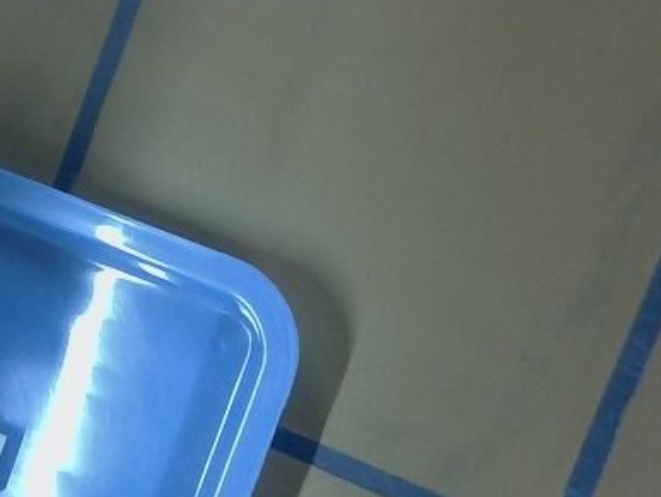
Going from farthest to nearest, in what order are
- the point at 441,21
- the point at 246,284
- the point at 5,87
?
the point at 5,87 → the point at 441,21 → the point at 246,284

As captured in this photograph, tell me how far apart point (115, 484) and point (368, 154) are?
17.8cm

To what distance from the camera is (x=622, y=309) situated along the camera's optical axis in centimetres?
30.9

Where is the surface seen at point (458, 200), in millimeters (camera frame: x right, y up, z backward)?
(50, 19, -319)

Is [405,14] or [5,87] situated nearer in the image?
[405,14]

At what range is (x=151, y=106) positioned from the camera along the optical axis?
340mm

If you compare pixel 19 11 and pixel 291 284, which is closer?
pixel 291 284

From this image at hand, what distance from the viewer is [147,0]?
13.49 inches

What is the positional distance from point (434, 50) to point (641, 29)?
7.5 cm

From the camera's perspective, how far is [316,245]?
0.33 m

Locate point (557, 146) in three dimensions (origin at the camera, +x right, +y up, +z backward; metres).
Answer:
(0.086, 0.039, -0.314)

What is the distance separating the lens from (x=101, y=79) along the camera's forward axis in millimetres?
344

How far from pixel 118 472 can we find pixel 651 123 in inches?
10.08

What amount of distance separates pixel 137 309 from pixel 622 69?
215 millimetres

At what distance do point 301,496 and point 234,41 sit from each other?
192 mm

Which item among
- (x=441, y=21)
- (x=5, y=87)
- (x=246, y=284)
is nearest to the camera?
(x=246, y=284)

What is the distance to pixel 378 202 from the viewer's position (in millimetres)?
324

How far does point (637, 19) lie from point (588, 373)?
0.438ft

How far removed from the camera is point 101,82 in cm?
34.4

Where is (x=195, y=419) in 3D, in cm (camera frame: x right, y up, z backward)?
(-5.7, -7.3, -33.1)

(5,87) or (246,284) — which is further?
(5,87)

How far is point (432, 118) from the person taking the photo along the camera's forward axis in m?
0.32

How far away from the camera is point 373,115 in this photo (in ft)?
1.07
